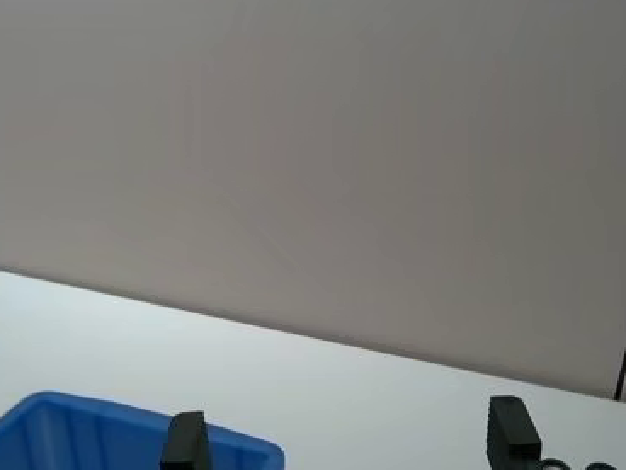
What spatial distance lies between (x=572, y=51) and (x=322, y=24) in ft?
0.637

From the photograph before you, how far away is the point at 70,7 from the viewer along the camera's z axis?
2.053 ft

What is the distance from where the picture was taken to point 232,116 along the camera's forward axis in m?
0.602

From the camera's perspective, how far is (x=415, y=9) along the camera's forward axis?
1.684 feet

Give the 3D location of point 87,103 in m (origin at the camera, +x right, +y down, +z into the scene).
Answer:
(-0.217, -0.127, 0.653)

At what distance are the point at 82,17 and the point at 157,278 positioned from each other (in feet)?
0.849

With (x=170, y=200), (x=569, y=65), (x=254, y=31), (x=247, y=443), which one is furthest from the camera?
(x=170, y=200)

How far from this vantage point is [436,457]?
19.18 inches

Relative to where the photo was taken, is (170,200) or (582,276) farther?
(170,200)

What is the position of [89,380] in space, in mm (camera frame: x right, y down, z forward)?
(-191, 125, 572)

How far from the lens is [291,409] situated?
1.764 feet

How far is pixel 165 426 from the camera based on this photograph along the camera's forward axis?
40.4 centimetres

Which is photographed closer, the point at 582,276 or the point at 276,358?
the point at 582,276

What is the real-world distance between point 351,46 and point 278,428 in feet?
1.009

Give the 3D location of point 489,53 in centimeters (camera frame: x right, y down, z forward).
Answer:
(13.2, -13.6, 50.3)

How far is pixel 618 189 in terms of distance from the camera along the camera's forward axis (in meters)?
0.498

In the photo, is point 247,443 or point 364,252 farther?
point 364,252

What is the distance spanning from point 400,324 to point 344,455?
15.4cm

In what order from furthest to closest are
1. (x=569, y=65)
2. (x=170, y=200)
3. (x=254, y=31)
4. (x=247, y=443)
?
(x=170, y=200) → (x=254, y=31) → (x=569, y=65) → (x=247, y=443)

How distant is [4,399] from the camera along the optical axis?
0.548m

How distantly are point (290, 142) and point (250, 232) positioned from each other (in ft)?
0.320

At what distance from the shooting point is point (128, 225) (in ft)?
2.239

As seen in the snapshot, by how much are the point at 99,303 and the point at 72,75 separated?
228 millimetres
